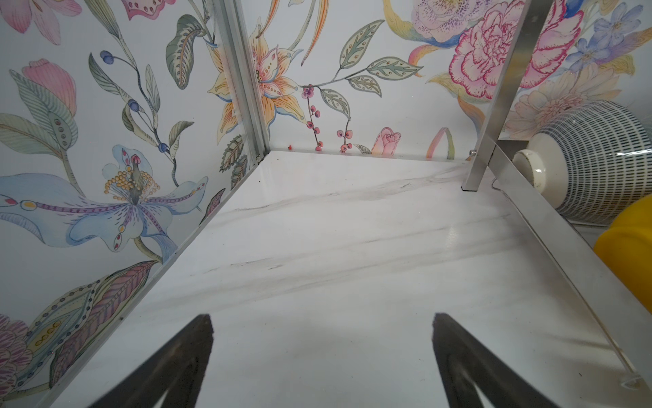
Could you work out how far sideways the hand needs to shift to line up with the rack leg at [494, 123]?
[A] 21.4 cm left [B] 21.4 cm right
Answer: B
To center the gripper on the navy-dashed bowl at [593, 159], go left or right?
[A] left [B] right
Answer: B
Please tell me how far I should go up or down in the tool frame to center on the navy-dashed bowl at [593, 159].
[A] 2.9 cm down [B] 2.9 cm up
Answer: B
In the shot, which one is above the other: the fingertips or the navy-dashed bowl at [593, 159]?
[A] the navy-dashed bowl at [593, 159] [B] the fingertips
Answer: A
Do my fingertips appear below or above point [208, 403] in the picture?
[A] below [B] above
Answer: B
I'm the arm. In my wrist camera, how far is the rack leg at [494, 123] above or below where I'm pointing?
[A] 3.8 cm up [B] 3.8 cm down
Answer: A
